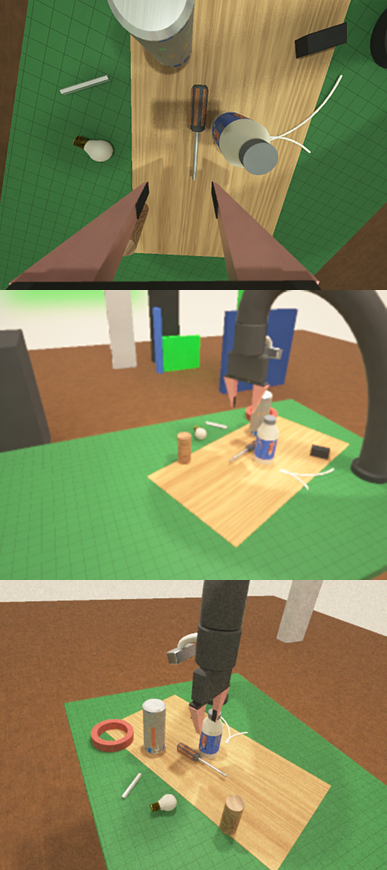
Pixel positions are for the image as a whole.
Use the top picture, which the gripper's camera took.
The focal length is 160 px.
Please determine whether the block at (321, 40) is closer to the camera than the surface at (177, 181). Yes
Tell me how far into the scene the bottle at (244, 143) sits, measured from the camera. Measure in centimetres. About 15 cm
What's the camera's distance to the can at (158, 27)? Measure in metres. About 0.10 m
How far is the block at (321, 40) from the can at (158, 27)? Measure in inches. About 8 in
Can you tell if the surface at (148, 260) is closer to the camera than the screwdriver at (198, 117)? No
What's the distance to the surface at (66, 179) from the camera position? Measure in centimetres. About 28 cm
